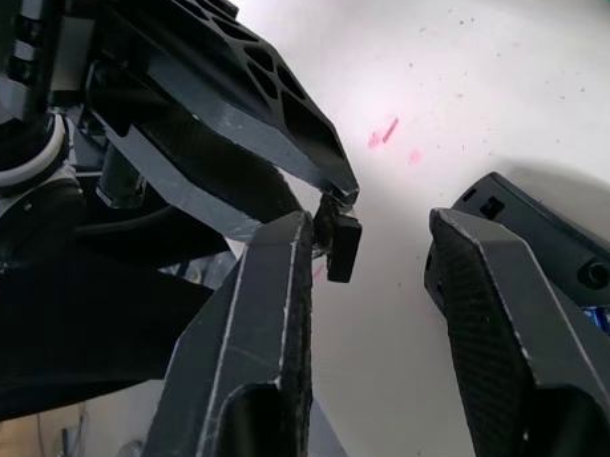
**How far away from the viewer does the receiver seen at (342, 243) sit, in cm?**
It's roughly 10.5 cm from the lens.

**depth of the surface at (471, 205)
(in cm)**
Somewhere near 19.8 cm.

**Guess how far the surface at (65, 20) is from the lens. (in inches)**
Looks like 4.5 in.

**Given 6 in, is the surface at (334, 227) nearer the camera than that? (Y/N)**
Y

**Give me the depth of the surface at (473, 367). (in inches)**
3.0 in.

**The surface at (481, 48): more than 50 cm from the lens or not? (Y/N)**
N

